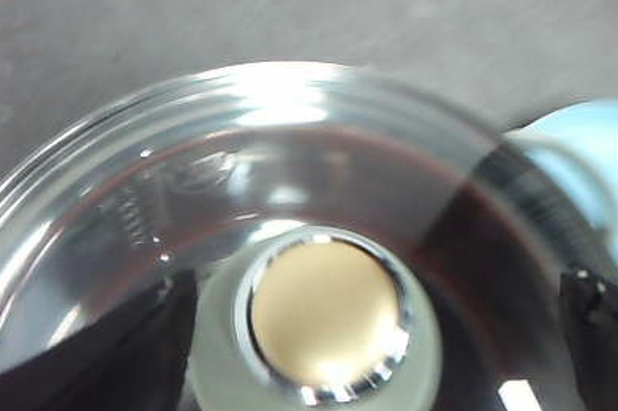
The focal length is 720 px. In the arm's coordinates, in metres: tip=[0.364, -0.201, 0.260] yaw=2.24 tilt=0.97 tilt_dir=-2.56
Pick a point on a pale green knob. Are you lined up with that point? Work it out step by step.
Pale green knob: pixel (320, 342)
Spot straight below the gripper: (351, 382)
Gap right in the picture ≈ -0.008 m
Gap up in the picture ≈ 0.009 m
Picture right, in the arm's axes = (cos(yaw), sin(yaw)) = (cos(2.24), sin(2.24)) = (-0.620, 0.784)
Picture up, in the arm's axes = (-sin(yaw), cos(yaw)) = (-0.784, -0.620)
Move = gap right × picture right + gap up × picture up = -0.008 × (-0.620, 0.784) + 0.009 × (-0.784, -0.620) = (-0.002, -0.012) m
Target = tip + move = (0.364, -0.201) + (-0.002, -0.012) = (0.362, -0.213) m
Length of the move = √((-0.002)² + (-0.012)²) = 0.012 m
Lined up (within 0.02 m)? 0.012 < 0.02, so yes
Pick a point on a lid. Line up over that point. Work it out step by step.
Lid: pixel (163, 209)
Spot straight below the gripper: (351, 382)
Gap right in the picture ≈ -0.066 m
Gap up in the picture ≈ 0.081 m
Picture right, in the arm's axes = (cos(yaw), sin(yaw)) = (cos(2.24), sin(2.24)) = (-0.620, 0.784)
Picture up, in the arm's axes = (-sin(yaw), cos(yaw)) = (-0.784, -0.620)
Move = gap right × picture right + gap up × picture up = -0.066 × (-0.620, 0.784) + 0.081 × (-0.784, -0.620) = (-0.023, -0.102) m
Target = tip + move = (0.364, -0.201) + (-0.023, -0.102) = (0.341, -0.303) m
Length of the move = √((-0.023)² + (-0.102)²) = 0.105 m
Lined up already (within 0.02 m)? 0.105 ≥ 0.02, so no
